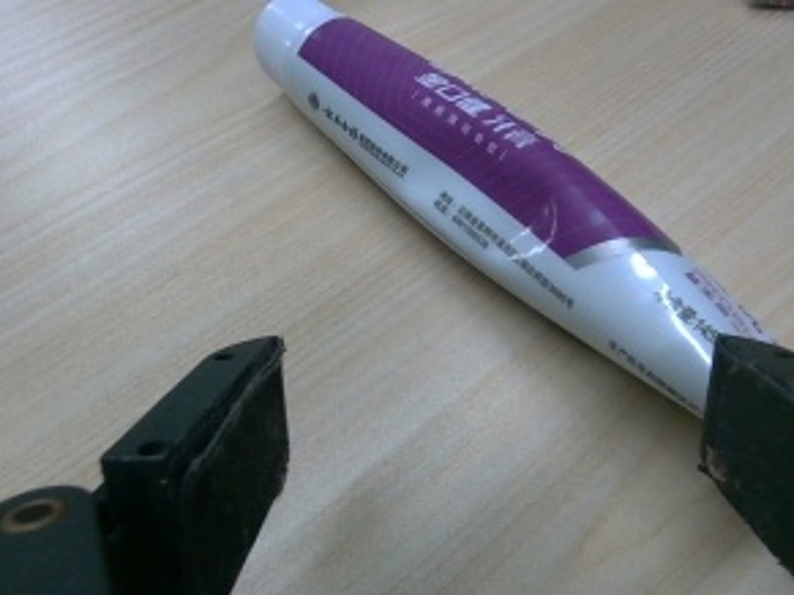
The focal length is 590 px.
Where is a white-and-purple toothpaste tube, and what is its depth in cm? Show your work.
Location: (508, 197)
Edge pixels: (459, 250), (542, 138)
Size in pixels = sqrt((542 - 459)**2 + (250 - 138)**2) = 139 px
True size ~ 3.3 cm
Depth = focal length * true size / size in pixels = 590 * 3.3 / 139 = 14.0 cm
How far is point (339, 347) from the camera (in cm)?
14.5
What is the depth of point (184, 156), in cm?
17.8
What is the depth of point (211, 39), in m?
0.207
